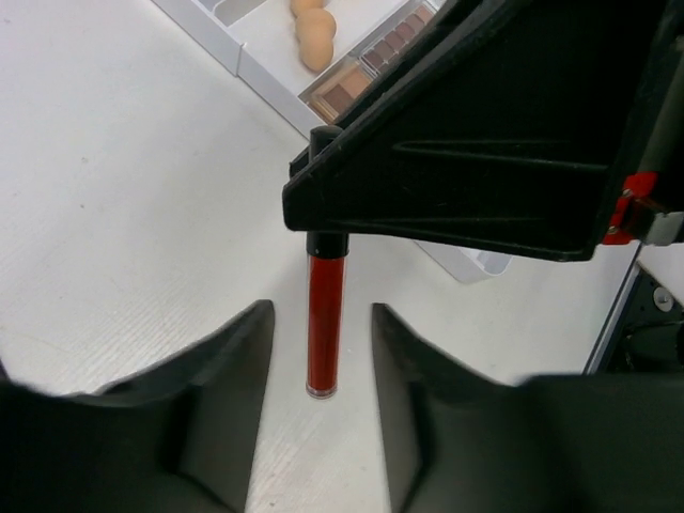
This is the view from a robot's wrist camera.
- If the only one of the eyeshadow palette seen at [369, 70] and the red lip tube seen at [325, 331] left unmoved is the one nearest the lens, is the eyeshadow palette seen at [369, 70] left unmoved?
a. no
b. yes
- a.
- Suppose we store range-from-camera for the red lip tube seen at [325, 331] and the eyeshadow palette seen at [369, 70]. Which gets the minimum of the two ranges, the eyeshadow palette seen at [369, 70] or the red lip tube seen at [325, 331]?
a. the eyeshadow palette
b. the red lip tube
- b.
